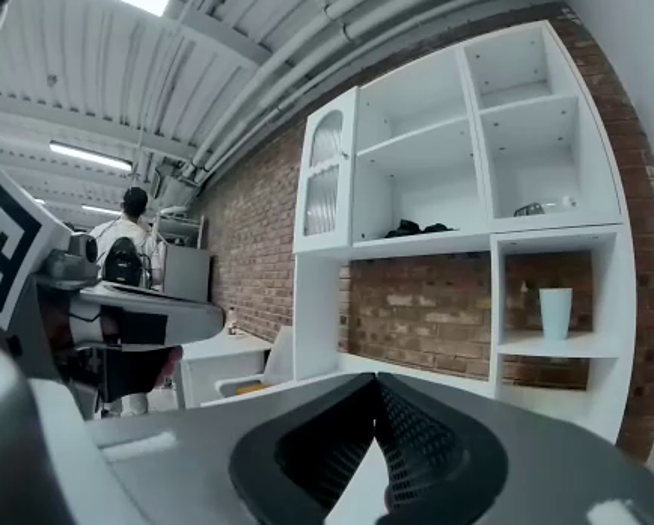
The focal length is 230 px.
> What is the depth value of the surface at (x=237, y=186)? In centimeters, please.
242.9
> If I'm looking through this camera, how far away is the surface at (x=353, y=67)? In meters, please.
1.295
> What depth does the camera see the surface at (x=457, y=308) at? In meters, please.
0.723
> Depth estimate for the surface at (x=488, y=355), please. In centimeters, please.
61.7
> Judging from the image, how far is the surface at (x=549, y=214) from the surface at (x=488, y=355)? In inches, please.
21.0
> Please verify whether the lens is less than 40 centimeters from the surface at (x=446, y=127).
no
